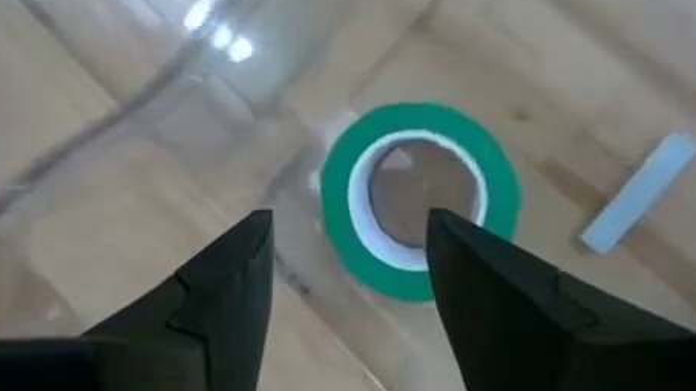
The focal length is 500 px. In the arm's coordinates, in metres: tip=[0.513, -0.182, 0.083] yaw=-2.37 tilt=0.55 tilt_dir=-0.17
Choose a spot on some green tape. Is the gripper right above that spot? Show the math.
Green tape: pixel (419, 198)
Going straight down, the gripper lands at: (410, 210)
Error right in the picture ≈ 0.003 m
Error up in the picture ≈ 0.004 m
Picture right, in the arm's axes = (cos(yaw), sin(yaw)) = (cos(-2.37), sin(-2.37)) = (-0.717, -0.697)
Picture up, in the arm's axes = (-sin(yaw), cos(yaw)) = (0.697, -0.717)
Move = error right · picture right + error up · picture up = 0.003 · (-0.717, -0.697) + 0.004 · (0.697, -0.717) = (0.001, -0.005) m
New position = tip + move = (0.513, -0.182) + (0.001, -0.005) = (0.514, -0.187) m
Distance to move = √(0.001² + (-0.005)²) = 0.005 m
Lined up (within 0.02 m)? 0.005 < 0.02, so yes
